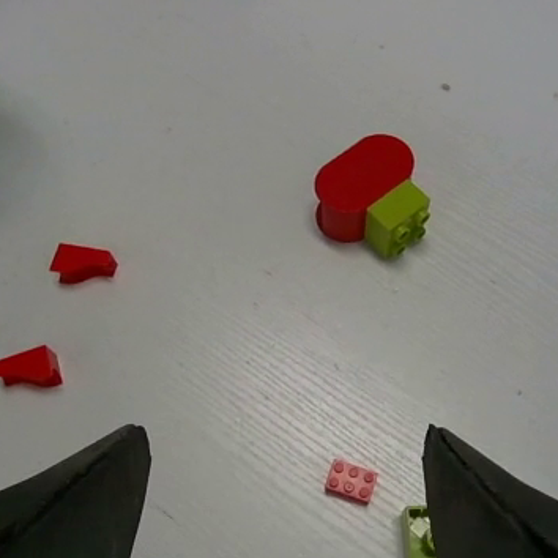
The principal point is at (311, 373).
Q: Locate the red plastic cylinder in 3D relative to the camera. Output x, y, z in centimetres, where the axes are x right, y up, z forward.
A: (3.9, 12.1, 35.6)
